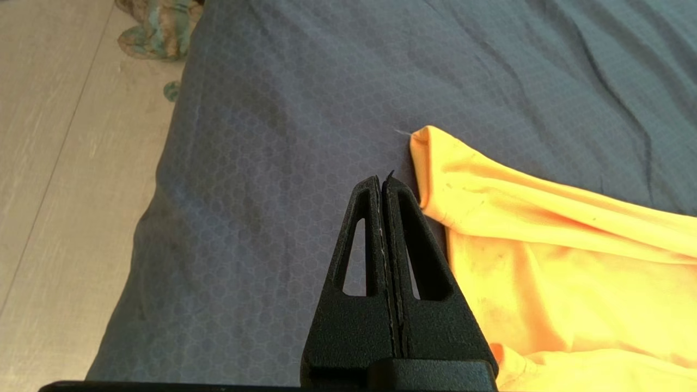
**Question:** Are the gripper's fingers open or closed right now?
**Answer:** Closed

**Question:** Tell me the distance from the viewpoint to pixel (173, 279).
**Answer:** The camera is 7.3 inches from pixel (173, 279).

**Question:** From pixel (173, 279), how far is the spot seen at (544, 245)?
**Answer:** Around 9.4 inches, point to point.

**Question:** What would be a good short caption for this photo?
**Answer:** A black gripper beside a yellow-orange cloth on dark blue fabric.

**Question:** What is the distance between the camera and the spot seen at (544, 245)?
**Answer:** 9.8 inches from the camera.

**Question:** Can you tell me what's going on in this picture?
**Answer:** A black two-fingered gripper is held over a dark blue fabric surface with a bright yellow-orange cloth lying on the right and a light floor visible on the left.

